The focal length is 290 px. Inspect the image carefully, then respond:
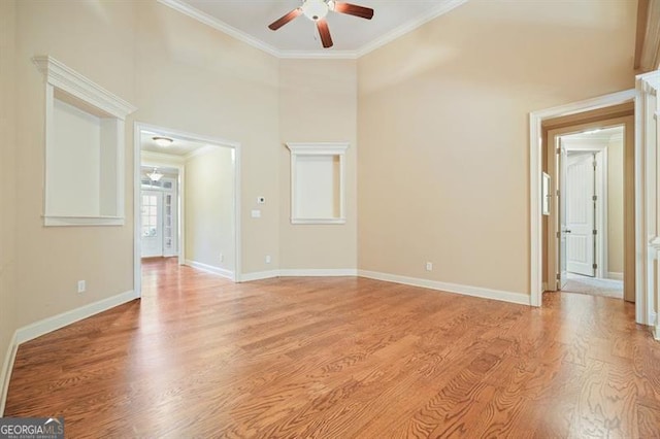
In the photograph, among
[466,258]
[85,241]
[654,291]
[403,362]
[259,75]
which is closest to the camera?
[403,362]

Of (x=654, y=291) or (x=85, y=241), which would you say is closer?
(x=654, y=291)

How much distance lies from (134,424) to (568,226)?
754cm

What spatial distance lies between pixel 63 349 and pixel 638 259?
5.08 metres

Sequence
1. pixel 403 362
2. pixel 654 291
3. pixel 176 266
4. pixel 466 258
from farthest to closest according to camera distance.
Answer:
pixel 176 266 → pixel 466 258 → pixel 654 291 → pixel 403 362

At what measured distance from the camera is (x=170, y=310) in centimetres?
331

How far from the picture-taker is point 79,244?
3045mm

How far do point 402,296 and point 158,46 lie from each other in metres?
4.69

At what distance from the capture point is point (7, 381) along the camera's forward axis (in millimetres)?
1778

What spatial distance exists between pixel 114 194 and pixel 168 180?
674cm

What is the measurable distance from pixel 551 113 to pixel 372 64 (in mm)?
2961

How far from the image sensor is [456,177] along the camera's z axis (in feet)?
13.4

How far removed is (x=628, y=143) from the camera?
3641 millimetres

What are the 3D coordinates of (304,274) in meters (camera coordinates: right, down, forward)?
(-0.46, 1.00, 5.31)

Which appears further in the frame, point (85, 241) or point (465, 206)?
point (465, 206)

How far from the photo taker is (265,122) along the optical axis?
521cm

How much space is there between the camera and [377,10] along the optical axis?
4293mm

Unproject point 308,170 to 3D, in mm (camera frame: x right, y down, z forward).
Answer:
(-402, -930, 5570)

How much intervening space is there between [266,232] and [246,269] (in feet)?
2.37

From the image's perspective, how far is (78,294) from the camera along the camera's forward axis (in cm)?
304

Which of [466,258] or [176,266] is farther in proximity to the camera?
[176,266]

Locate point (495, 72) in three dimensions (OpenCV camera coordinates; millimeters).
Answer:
(2101, -1865, 3723)

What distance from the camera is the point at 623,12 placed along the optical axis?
9.44 feet
